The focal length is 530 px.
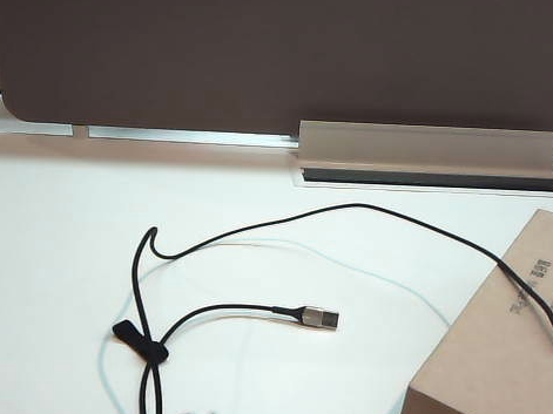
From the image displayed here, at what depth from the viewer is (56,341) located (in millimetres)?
369

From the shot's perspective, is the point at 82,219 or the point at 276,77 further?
the point at 276,77

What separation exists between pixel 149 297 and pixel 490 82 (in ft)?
1.924

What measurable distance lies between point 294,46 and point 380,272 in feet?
1.249

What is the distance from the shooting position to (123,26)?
720 mm

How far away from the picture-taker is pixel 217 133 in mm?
821

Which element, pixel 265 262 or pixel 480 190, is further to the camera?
pixel 480 190

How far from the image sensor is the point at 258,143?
32.51 inches

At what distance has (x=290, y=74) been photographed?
757mm

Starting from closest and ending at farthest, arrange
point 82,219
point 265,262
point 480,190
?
point 265,262, point 82,219, point 480,190

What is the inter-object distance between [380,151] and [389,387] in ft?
1.533

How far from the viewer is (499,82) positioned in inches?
30.48

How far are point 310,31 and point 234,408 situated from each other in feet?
1.800

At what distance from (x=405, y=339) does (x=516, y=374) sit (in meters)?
0.133

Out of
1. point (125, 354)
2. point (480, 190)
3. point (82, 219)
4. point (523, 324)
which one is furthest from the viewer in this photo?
point (480, 190)

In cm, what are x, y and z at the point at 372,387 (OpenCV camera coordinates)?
(6.3, 12.0, 35.3)

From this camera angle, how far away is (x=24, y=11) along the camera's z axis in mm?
707

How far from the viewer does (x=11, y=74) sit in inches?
29.37

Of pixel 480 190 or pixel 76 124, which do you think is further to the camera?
pixel 76 124

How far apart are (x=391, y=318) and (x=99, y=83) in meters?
0.544

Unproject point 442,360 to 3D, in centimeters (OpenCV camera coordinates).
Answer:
(8.6, 8.0, 27.9)

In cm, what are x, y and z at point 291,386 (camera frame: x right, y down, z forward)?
(1.0, 11.8, 34.6)

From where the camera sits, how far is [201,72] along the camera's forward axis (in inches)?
29.58
